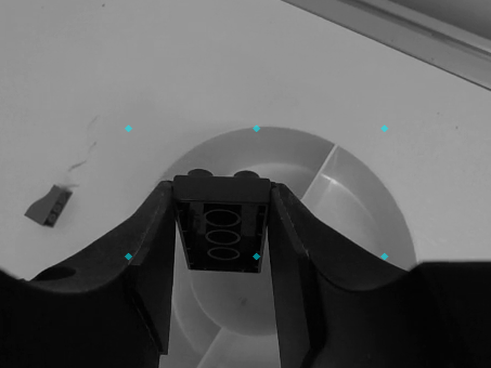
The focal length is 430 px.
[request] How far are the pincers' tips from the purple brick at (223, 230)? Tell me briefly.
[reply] It's 0.5 inches.
